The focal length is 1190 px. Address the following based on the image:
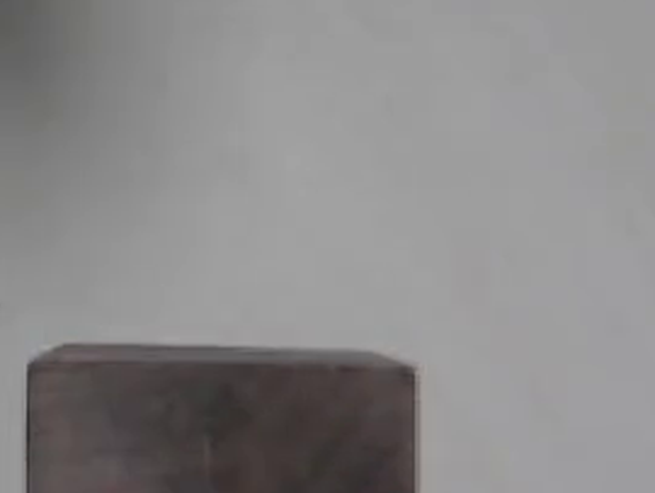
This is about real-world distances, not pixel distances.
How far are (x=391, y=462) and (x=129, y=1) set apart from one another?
0.131m

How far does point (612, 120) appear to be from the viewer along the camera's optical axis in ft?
0.749

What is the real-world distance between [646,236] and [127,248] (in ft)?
0.313

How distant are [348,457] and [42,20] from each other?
13.2cm

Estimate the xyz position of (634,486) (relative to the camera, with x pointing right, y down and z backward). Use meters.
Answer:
(0.056, 0.044, -0.224)

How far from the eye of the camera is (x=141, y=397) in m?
0.104

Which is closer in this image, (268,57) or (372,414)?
(372,414)

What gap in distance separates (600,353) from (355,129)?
0.200ft

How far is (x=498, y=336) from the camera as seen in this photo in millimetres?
222

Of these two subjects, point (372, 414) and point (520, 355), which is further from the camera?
point (520, 355)

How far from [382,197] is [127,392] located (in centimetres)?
12.2

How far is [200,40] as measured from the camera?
0.710 ft

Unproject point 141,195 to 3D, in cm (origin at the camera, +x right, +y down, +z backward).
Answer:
(-3.3, -0.9, -21.3)

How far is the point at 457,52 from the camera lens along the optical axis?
224 mm

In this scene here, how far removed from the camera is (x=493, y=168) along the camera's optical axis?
0.735 feet

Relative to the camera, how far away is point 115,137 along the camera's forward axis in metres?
0.213

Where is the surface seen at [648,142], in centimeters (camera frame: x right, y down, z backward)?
(5.9, -1.9, -22.9)

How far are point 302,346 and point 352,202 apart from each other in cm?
2.8

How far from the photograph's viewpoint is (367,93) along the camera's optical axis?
22.1cm

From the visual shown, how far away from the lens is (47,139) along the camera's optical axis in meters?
0.211

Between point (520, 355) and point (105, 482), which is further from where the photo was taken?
point (520, 355)
